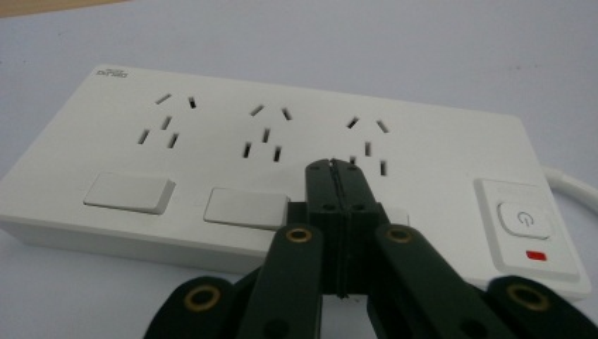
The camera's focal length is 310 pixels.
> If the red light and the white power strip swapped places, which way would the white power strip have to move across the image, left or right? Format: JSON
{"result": "right"}
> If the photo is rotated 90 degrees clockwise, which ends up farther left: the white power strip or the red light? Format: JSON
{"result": "the red light"}
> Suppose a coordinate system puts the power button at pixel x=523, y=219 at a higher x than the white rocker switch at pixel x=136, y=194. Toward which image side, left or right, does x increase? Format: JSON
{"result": "right"}
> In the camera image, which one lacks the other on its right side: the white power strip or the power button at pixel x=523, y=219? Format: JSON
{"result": "the power button"}
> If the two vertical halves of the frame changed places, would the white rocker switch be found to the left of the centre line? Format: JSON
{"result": "no"}
